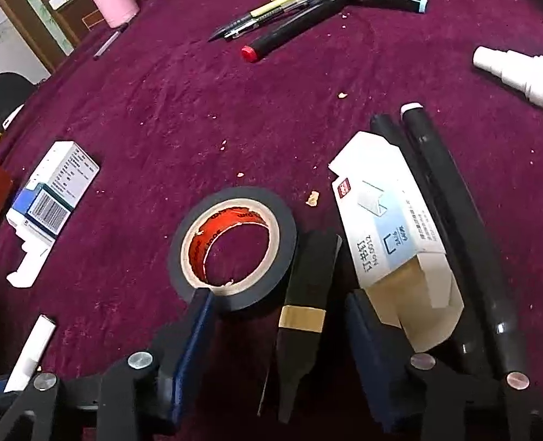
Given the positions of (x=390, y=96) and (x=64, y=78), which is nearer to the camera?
(x=390, y=96)

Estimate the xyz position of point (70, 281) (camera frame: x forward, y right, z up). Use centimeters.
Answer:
(18.7, -13.2, -4.1)

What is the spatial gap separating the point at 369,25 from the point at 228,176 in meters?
0.18

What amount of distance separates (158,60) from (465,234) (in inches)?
13.60

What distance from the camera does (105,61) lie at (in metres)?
0.40

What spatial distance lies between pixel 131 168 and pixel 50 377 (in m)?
0.19

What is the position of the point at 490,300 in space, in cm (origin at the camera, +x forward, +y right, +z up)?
(9.7, 7.7, -2.9)

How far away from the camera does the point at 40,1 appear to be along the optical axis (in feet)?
3.51

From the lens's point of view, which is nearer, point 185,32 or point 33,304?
point 33,304

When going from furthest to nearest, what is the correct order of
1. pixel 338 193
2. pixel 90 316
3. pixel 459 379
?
pixel 90 316 > pixel 338 193 > pixel 459 379

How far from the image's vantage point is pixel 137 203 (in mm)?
203

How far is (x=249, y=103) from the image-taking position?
8.67 inches

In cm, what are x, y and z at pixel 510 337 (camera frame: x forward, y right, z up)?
(8.7, 8.1, -4.1)

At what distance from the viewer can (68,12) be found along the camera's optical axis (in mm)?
1043

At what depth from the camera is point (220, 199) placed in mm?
160

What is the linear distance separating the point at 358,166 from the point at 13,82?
1660 mm

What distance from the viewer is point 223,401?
0.399 ft

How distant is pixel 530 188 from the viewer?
0.12 m

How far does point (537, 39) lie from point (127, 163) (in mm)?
342

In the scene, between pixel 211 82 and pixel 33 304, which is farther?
pixel 211 82

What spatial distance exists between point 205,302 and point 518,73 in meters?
0.20

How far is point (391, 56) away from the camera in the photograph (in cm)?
20.4

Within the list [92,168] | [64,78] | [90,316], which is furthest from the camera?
[64,78]
